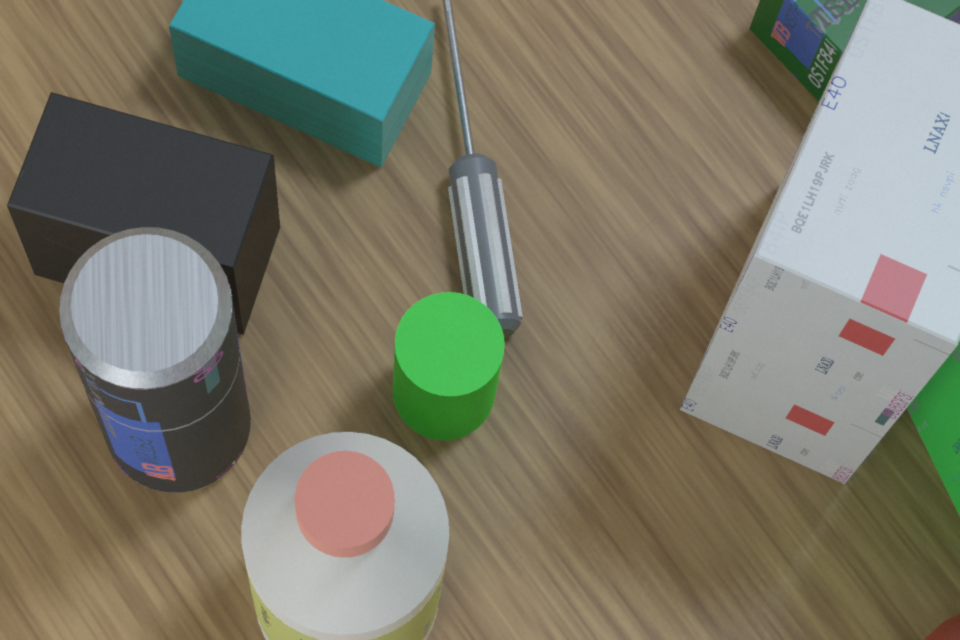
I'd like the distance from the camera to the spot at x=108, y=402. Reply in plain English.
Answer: Judging by eye, the spot at x=108, y=402 is 0.692 metres from the camera.
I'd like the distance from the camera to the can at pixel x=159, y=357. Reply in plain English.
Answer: Judging by eye, the can at pixel x=159, y=357 is 0.666 metres from the camera.
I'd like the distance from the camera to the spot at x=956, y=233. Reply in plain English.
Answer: Judging by eye, the spot at x=956, y=233 is 0.663 metres from the camera.
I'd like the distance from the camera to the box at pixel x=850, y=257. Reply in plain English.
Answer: Judging by eye, the box at pixel x=850, y=257 is 0.658 metres from the camera.
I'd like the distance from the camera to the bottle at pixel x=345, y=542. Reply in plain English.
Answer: Judging by eye, the bottle at pixel x=345, y=542 is 0.648 metres from the camera.
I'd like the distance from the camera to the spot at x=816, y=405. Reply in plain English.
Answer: Judging by eye, the spot at x=816, y=405 is 0.745 metres from the camera.
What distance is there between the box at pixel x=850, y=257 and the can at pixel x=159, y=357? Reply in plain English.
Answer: Between the box at pixel x=850, y=257 and the can at pixel x=159, y=357, the distance is 0.212 metres.
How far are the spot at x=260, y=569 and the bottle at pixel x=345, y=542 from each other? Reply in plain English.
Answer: The straight-line distance between the spot at x=260, y=569 and the bottle at pixel x=345, y=542 is 0.045 metres.
